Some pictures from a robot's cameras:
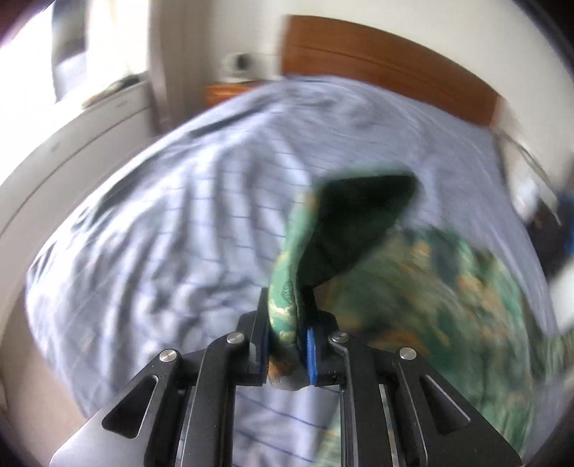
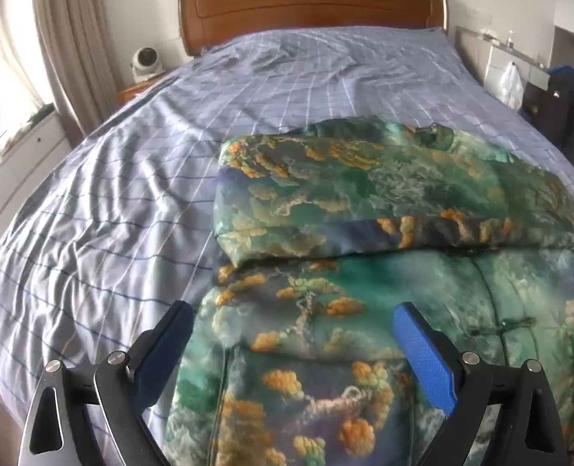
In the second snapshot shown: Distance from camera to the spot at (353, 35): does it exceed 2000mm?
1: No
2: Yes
1
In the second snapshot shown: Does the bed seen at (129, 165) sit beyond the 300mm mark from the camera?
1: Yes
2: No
1
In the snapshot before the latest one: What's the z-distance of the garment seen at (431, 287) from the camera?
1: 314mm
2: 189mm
1
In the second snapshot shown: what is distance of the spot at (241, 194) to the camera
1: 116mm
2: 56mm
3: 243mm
3
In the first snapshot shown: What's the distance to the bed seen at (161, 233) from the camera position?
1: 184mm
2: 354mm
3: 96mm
2
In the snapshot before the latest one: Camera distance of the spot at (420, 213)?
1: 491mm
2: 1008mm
1
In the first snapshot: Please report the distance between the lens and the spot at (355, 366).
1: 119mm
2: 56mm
2
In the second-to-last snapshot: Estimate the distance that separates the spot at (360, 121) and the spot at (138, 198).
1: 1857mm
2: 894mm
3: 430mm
2
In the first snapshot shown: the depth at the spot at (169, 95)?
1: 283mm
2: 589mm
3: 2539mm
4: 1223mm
4
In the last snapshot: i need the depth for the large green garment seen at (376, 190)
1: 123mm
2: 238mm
2
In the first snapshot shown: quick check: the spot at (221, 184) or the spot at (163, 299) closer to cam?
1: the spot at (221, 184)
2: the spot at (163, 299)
2
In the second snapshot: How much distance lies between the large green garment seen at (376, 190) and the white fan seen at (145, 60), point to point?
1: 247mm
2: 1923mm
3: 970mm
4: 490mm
2
